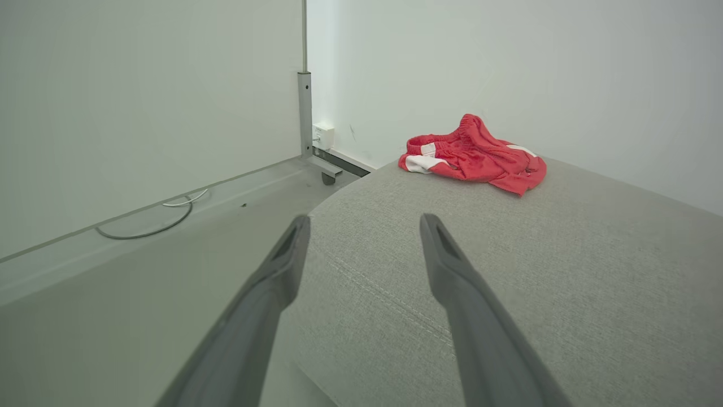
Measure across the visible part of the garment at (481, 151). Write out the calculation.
Physical span: about 20.7 cm
Edge pixels: (415, 137), (545, 166)
Apparent span = sqrt((545 - 415)^2 + (166 - 137)^2) = 133 px
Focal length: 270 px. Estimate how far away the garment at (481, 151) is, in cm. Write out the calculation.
Depth = focal length * physical span / apparent span = 270 * 20.7 / 133 = 42.0 cm
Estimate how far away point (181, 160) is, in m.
0.717
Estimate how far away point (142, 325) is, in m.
0.504
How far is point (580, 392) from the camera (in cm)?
19.1
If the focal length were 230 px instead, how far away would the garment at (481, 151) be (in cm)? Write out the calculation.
Depth = focal length * physical span / apparent span = 230 * 20.7 / 133 = 35.8 cm
